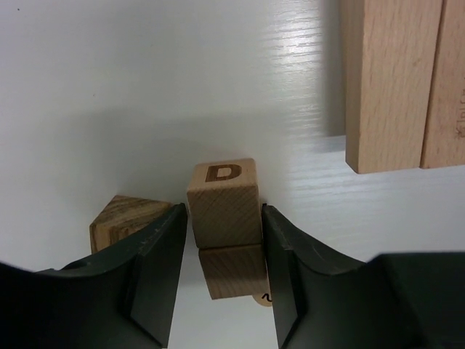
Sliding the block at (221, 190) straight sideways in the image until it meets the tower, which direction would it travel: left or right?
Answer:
right
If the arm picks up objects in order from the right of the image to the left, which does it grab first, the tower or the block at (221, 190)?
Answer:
the tower
